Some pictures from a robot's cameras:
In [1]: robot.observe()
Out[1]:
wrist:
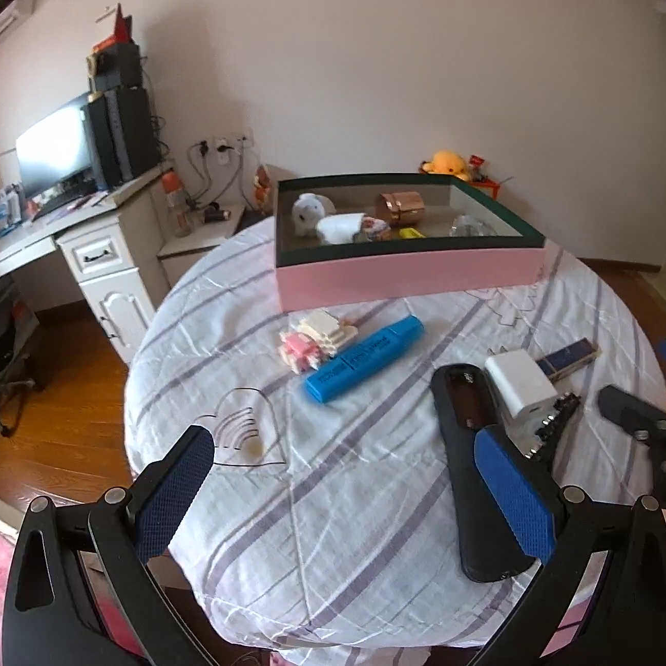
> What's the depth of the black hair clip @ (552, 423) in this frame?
Around 17.5 cm
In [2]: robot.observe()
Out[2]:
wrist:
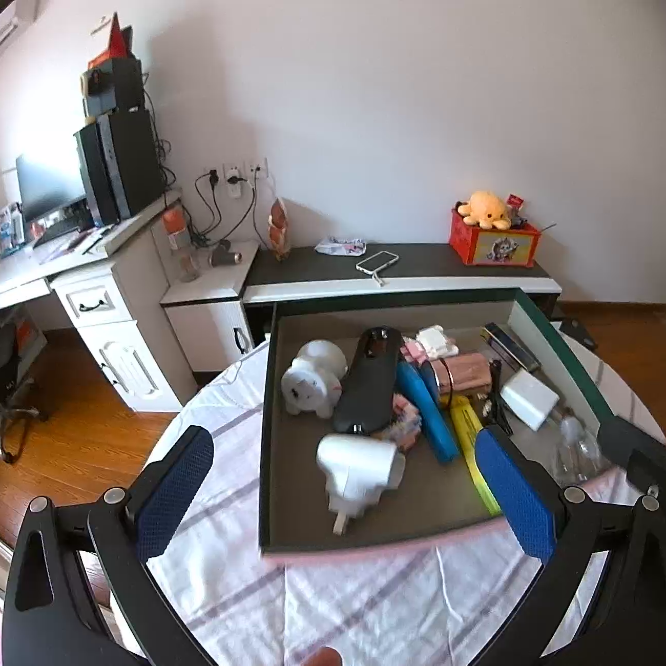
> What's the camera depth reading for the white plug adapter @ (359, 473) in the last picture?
Around 18.7 cm
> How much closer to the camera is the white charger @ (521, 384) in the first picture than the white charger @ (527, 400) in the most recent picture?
5.5 cm
